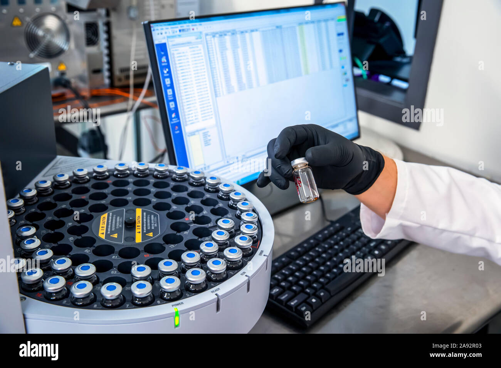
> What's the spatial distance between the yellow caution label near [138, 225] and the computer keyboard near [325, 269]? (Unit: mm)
329 mm
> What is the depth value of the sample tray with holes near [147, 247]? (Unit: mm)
788 mm
